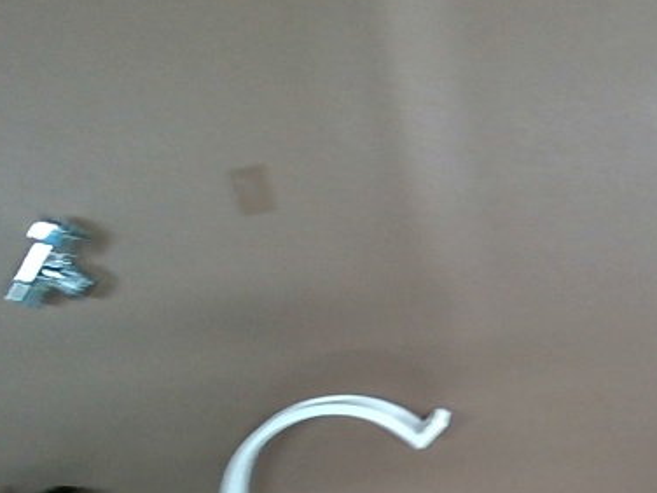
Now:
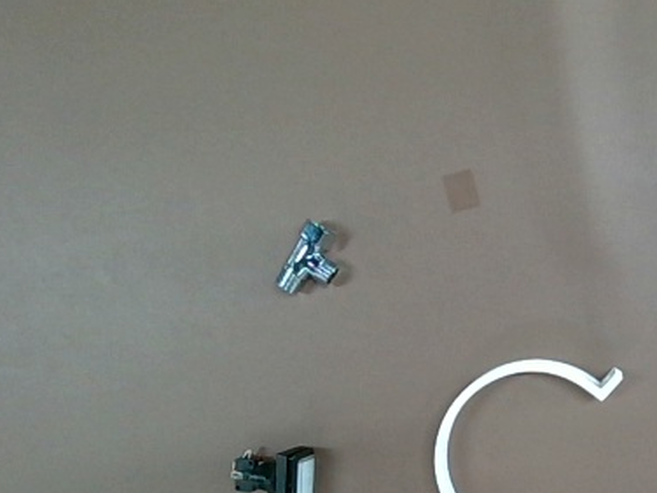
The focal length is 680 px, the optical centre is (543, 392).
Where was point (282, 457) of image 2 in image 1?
out of view
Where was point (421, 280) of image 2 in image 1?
[205, 297]
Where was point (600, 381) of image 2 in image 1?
[422, 422]
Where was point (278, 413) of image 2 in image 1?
[27, 448]
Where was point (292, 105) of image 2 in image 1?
[16, 60]
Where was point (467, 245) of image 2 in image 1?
[261, 257]
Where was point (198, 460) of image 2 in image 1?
out of view
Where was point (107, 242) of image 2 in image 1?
out of view
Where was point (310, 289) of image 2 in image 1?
[59, 302]
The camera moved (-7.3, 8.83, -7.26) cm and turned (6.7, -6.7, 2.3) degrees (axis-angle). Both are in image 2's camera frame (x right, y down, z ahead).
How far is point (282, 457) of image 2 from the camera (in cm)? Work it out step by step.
Match in image 1: out of view, so can't triangulate
Depth by eye ≈ 52.4 cm
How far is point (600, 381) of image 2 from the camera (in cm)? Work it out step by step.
Match in image 1: (422, 422)
Lens distortion: small
With the camera's turn undone = (422, 422) rotated by (-6.7, 6.7, -2.3) degrees = (505, 505)
Shift in y = 505 - 381 = 124 px
Pixels from centre = 505 - 392 = 113 px
Depth = (focal length * move down - pixels from centre * move ahead) / shift = (680 * 8.83 - 113 * (-7.26)) / 124 = (6004.4 - (-820.38)) / 124 = 6824.78 / 124 = 55.0 cm
